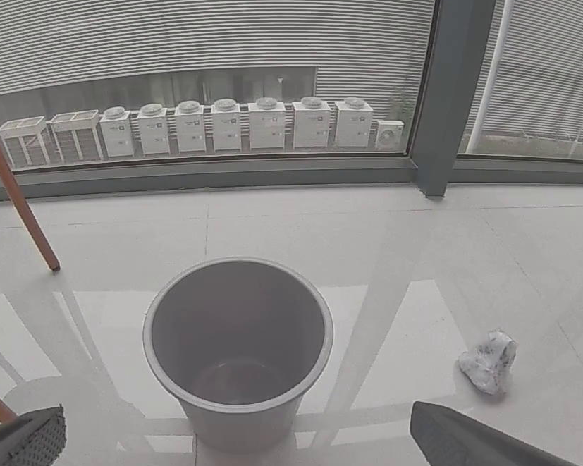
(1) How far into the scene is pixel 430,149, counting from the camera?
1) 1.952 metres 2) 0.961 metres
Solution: 2) 0.961 metres
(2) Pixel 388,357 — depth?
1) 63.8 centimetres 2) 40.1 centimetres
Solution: 1) 63.8 centimetres
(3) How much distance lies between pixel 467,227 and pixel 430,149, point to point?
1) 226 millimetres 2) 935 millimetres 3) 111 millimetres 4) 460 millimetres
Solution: 1) 226 millimetres
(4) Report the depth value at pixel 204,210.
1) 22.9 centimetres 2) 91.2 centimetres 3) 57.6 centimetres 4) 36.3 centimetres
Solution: 2) 91.2 centimetres
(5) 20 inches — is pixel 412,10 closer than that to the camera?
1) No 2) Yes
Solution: 1) No
